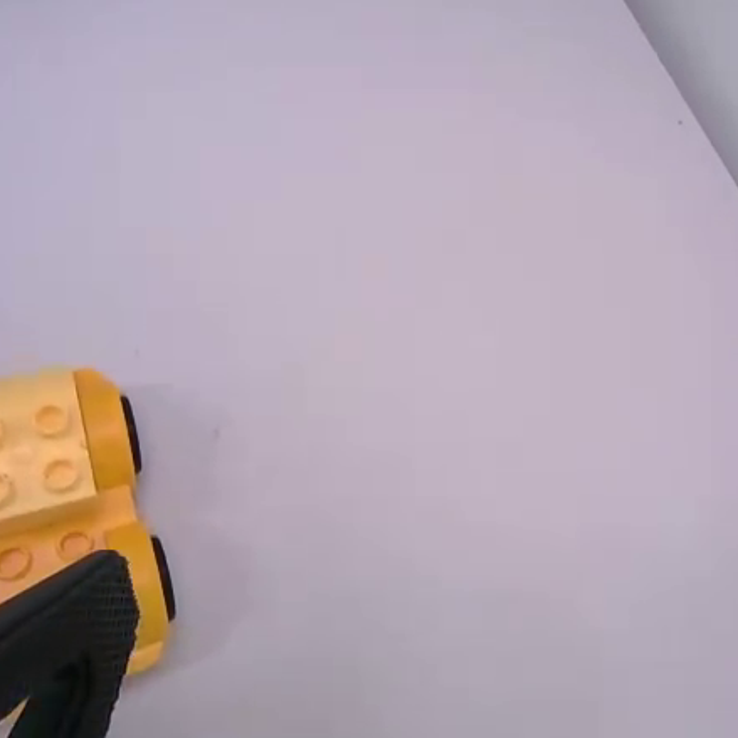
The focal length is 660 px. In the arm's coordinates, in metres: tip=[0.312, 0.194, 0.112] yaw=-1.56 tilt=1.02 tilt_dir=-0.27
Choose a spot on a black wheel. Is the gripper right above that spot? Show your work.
Black wheel: pixel (157, 543)
Spot straight below the gripper: (265, 654)
Gap right in the image: about -0.040 m
Gap up in the image: about 0.029 m
Image right, in the arm's axes = (cos(yaw), sin(yaw)) = (cos(-1.56), sin(-1.56)) = (0.011, -1.000)
Image up, in the arm's axes = (-sin(yaw), cos(yaw)) = (1.000, 0.011)
Move = gap right * image right + gap up * image up = -0.040 * (0.011, -1.000) + 0.029 * (1.000, 0.011) = (0.029, 0.040) m
Target = tip + move = (0.312, 0.194) + (0.029, 0.040) = (0.341, 0.234) m
Length of the move = sqrt(0.029^2 + 0.040^2) = 0.049 m
Lined up (within 0.02 m)? 0.049 >= 0.02, so no
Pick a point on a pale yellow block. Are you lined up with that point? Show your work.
Pale yellow block: pixel (22, 461)
Spot straight below the gripper: (265, 654)
Gap right in the image: about -0.079 m
Gap up in the image: about 0.044 m
Image right, in the arm's axes = (cos(yaw), sin(yaw)) = (cos(-1.56), sin(-1.56)) = (0.011, -1.000)
Image up, in the arm's axes = (-sin(yaw), cos(yaw)) = (1.000, 0.011)
Move = gap right * image right + gap up * image up = -0.079 * (0.011, -1.000) + 0.044 * (1.000, 0.011) = (0.043, 0.079) m
Target = tip + move = (0.312, 0.194) + (0.043, 0.079) = (0.355, 0.273) m
Length of the move = sqrt(0.043^2 + 0.079^2) = 0.090 m
Lined up (within 0.02 m)? 0.090 >= 0.02, so no
